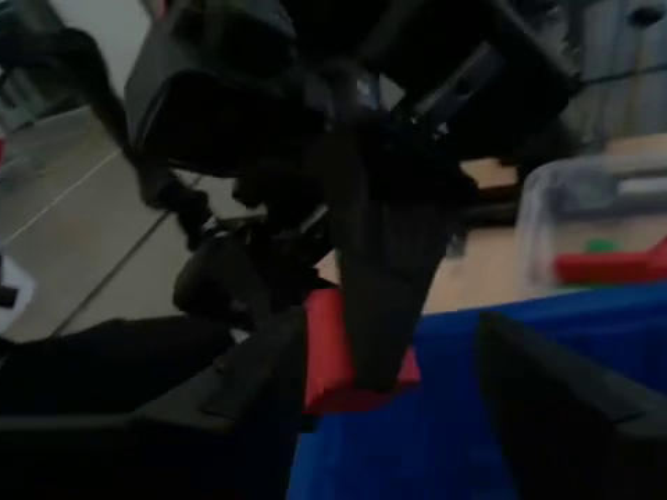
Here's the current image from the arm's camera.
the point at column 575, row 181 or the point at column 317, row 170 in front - The point at column 317, row 170.
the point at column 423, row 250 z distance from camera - 15cm.
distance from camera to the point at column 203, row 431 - 6cm.
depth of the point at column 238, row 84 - 16cm.
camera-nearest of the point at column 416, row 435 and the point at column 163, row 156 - The point at column 163, row 156.
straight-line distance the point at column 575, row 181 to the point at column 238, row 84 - 44cm.
